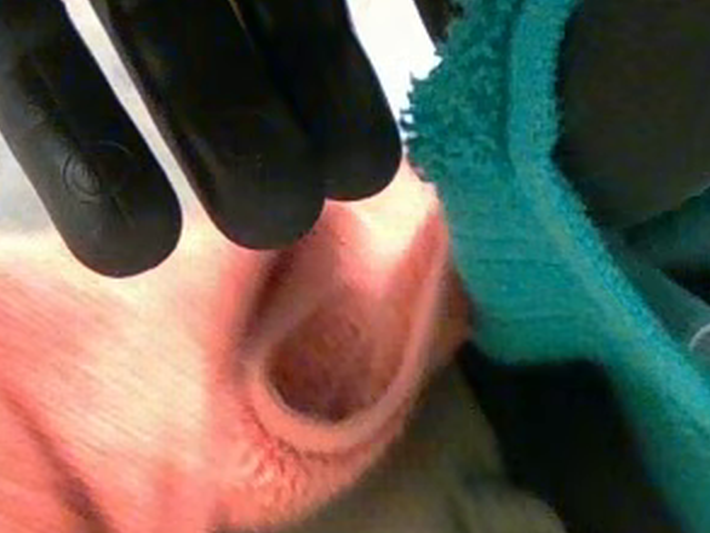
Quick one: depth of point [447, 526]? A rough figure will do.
185 millimeters.
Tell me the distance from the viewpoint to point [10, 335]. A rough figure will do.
218 millimeters.
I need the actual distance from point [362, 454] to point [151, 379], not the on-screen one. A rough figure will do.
52 millimeters.
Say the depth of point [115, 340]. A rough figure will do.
217 millimeters.
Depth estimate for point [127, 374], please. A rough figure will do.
208 millimeters.
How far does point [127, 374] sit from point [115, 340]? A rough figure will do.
12 millimeters.
